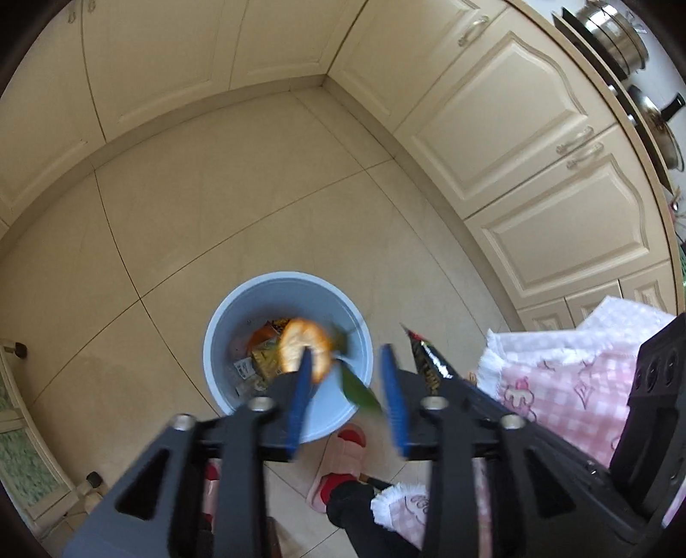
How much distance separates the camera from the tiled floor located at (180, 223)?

564 mm

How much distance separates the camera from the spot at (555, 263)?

651 mm

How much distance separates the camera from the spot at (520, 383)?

217 mm

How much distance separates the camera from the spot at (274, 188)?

695 mm

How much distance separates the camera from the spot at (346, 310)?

407 mm

